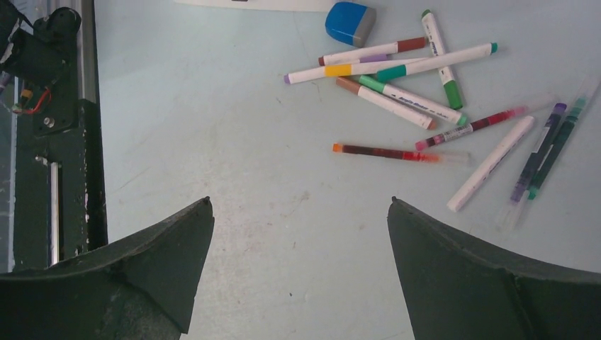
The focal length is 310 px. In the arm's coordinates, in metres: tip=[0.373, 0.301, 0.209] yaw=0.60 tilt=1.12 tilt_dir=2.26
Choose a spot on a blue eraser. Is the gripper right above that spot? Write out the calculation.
Blue eraser: pixel (351, 17)
Going straight down, the gripper lands at: (335, 223)
Offset right in the picture ~ 0.027 m
Offset up in the picture ~ 0.235 m
Picture right, in the arm's axes = (cos(yaw), sin(yaw)) = (cos(0.60), sin(0.60)) = (0.825, 0.565)
Picture up, in the arm's axes = (-sin(yaw), cos(yaw)) = (-0.565, 0.825)
Move = offset right * picture right + offset up * picture up = 0.027 * (0.825, 0.565) + 0.235 * (-0.565, 0.825) = (-0.110, 0.209) m
Goal = tip + move = (0.373, 0.301) + (-0.110, 0.209) = (0.263, 0.510) m
Distance to move = sqrt((-0.110)**2 + 0.209**2) = 0.236 m
Lined up (within 0.02 m)? 0.236 >= 0.02, so no
